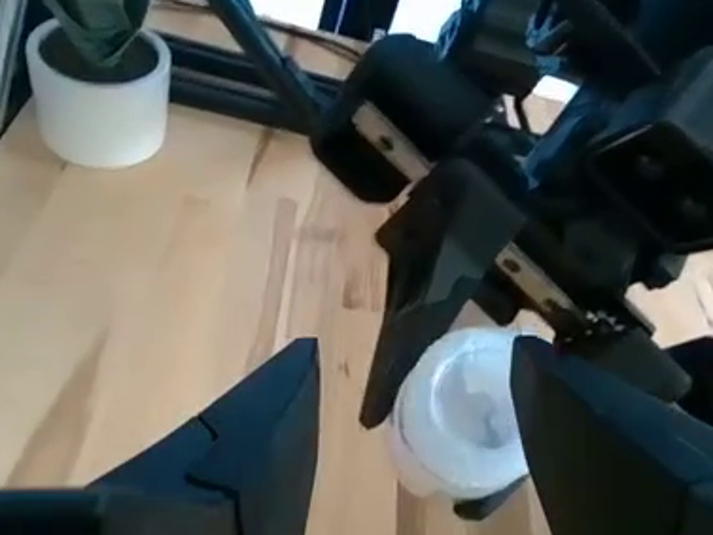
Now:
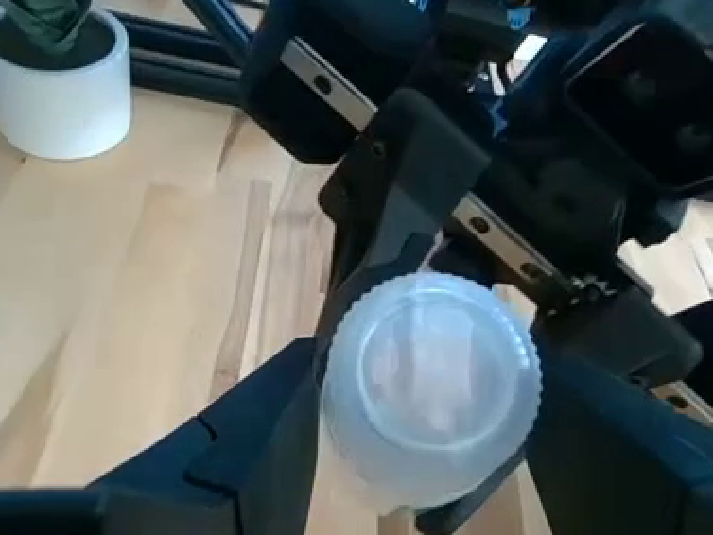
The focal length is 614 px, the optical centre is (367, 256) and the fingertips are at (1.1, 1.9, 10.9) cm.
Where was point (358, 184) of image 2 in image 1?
[416, 232]
